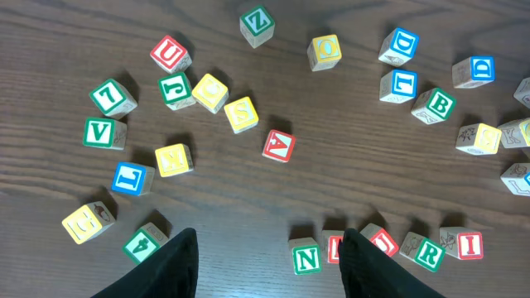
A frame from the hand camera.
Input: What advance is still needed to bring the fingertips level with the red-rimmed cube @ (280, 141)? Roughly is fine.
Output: 20 centimetres.
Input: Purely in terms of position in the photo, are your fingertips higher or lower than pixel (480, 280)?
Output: Higher.
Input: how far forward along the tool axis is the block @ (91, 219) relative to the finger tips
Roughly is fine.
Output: 14 centimetres.
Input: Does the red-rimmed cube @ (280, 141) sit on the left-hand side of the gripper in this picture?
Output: No.
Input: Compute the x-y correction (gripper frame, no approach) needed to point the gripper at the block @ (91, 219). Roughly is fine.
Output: Left by 18 centimetres, then down by 11 centimetres.
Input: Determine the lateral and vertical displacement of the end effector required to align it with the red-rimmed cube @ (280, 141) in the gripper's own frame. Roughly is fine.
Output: Right by 2 centimetres, then down by 5 centimetres.
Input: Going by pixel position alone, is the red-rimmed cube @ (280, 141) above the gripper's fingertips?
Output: Yes.
